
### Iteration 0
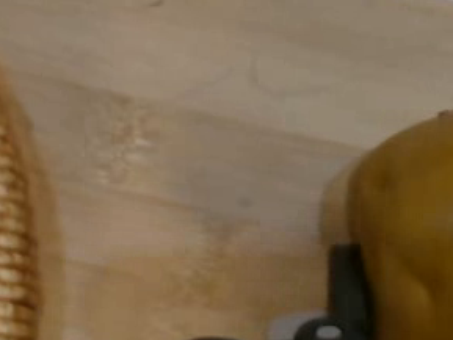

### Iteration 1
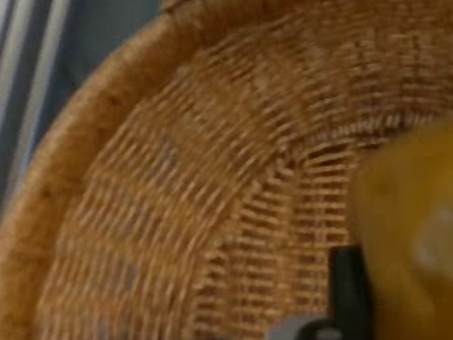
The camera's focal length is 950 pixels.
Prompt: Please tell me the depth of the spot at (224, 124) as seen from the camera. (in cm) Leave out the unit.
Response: 36.5

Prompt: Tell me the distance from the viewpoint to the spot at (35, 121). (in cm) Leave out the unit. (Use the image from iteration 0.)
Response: 25.2

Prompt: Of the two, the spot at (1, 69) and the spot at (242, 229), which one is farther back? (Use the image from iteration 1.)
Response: spot at (1, 69)

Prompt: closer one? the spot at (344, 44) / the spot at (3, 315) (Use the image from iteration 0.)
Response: spot at (3, 315)

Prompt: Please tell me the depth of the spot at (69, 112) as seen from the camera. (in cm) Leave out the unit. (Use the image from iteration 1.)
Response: 34.4

